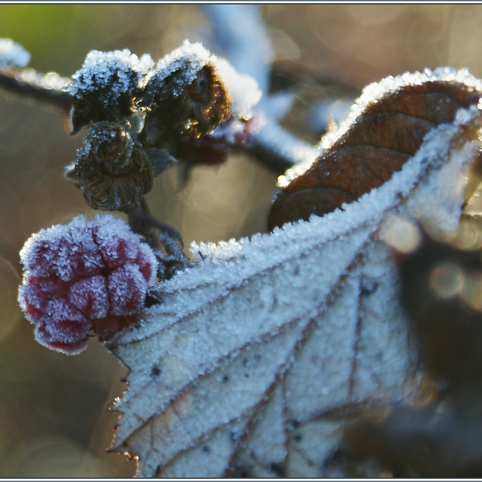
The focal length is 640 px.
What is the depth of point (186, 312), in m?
0.067
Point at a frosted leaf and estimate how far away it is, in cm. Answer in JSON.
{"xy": [291, 323], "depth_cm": 6.6}
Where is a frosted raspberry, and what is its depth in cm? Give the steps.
Location: (84, 281)
Opposite edges: (35, 325), (134, 234)
Size in pixels = √((134 - 35)² + (325 - 234)²) = 134 px
Physical size ≈ 1.4 cm
Depth = focal length × physical size / size in pixels = 640 × 1.4 / 134 = 6.7 cm
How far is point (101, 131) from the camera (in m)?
0.061
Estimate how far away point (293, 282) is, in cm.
6.7
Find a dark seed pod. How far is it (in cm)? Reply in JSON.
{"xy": [185, 96], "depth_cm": 6.3}
